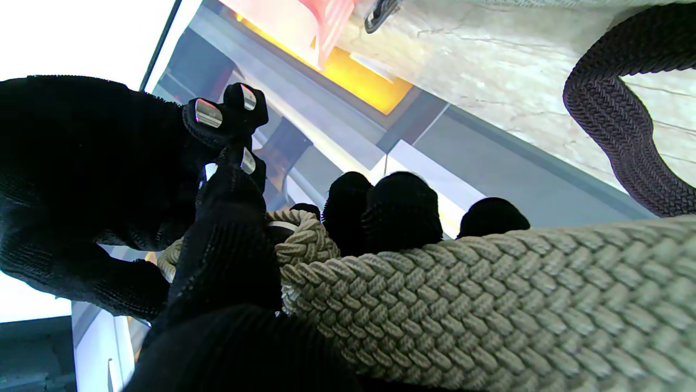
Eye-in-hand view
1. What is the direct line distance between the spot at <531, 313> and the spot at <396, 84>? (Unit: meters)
0.505 m
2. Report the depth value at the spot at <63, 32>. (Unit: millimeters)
Around 780 mm.
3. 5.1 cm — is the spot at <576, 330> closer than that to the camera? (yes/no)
no
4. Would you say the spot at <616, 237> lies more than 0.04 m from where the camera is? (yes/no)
yes
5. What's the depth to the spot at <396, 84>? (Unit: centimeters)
It's roughly 51.2 cm from the lens.
